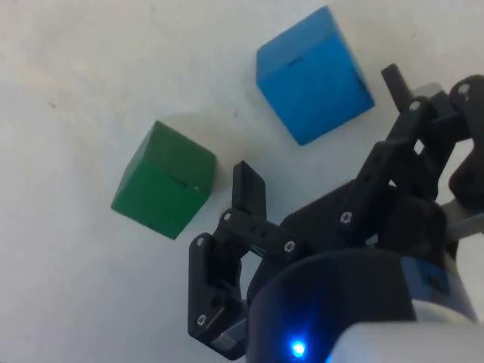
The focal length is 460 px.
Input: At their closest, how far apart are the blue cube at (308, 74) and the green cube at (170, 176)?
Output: Approx. 66 millimeters.
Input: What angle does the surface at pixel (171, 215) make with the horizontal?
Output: Approx. 1°.
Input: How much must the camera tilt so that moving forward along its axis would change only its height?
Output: Approx. 35°.
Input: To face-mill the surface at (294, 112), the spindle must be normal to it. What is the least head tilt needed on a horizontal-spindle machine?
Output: Approx. 90°.
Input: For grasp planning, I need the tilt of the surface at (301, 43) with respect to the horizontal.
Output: Approx. 89°.
